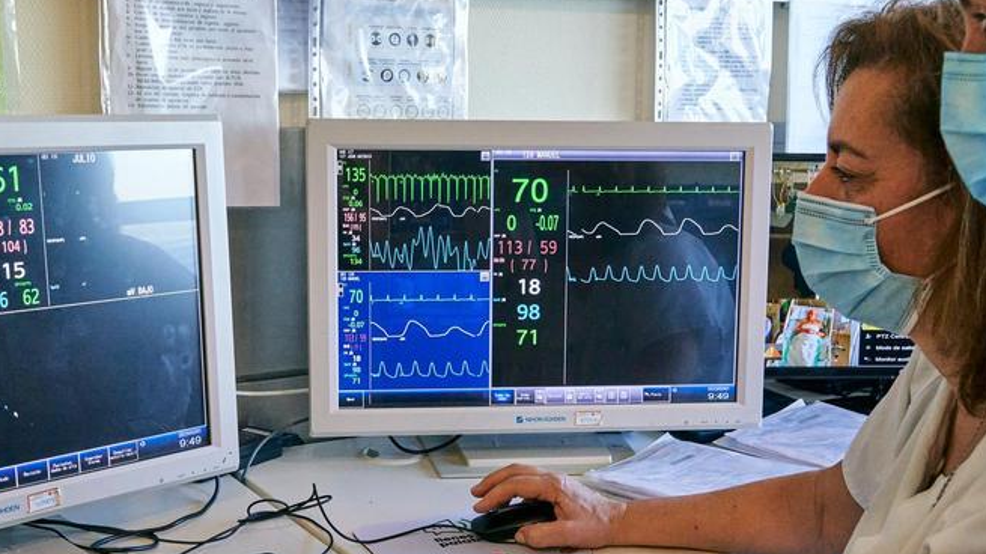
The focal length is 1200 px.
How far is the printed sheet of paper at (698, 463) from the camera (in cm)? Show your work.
Opposite edges: (588, 483), (810, 468)
Actual size: about 28.2 cm
Size in the image = sqrt((810 - 588)^2 + (483 - 468)^2) = 223 px
Distance = focal length * actual size / size in the image = 1200 * 28.2 / 223 = 151.7 cm
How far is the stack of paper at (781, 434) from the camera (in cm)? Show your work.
Opposite edges: (714, 442), (866, 417)
Actual size: about 21.3 cm
Size in the image = sqrt((866 - 714)^2 + (442 - 417)^2) = 154 px
Distance = focal length * actual size / size in the image = 1200 * 21.3 / 154 = 166.0 cm
